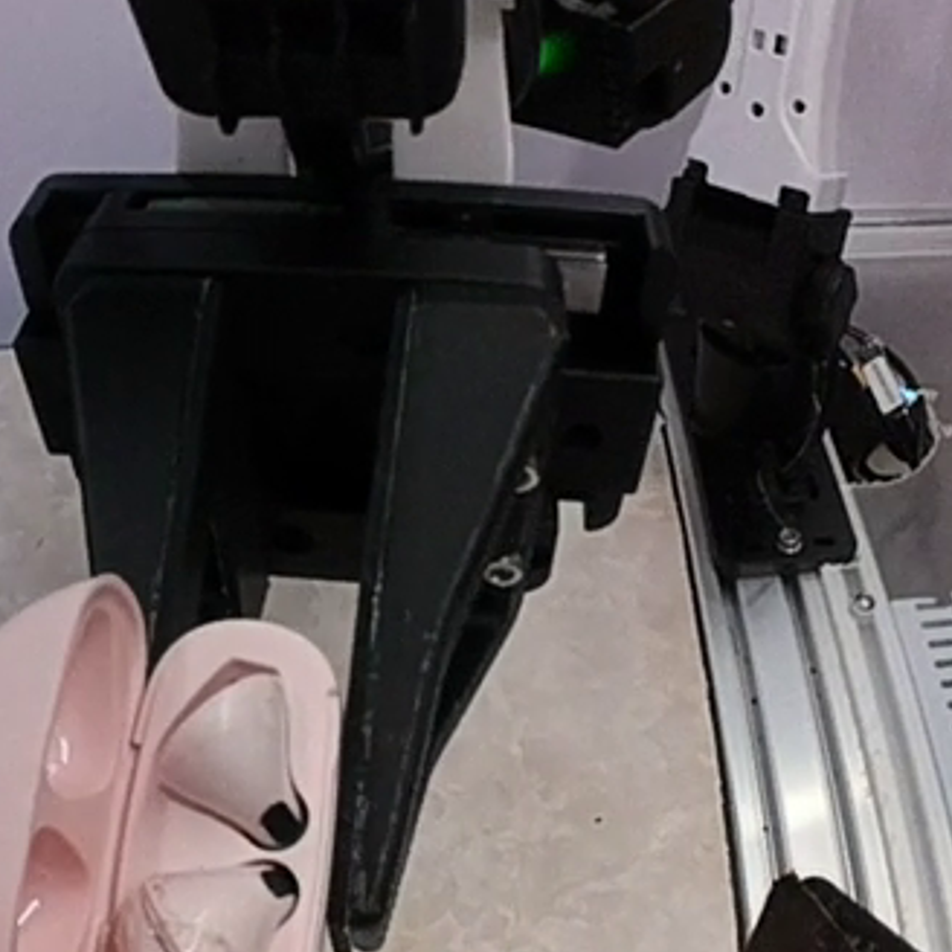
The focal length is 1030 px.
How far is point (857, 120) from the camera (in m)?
0.605
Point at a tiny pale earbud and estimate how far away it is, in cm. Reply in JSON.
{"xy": [222, 764], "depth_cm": 9.5}
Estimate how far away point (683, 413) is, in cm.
53.0
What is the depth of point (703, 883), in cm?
34.4
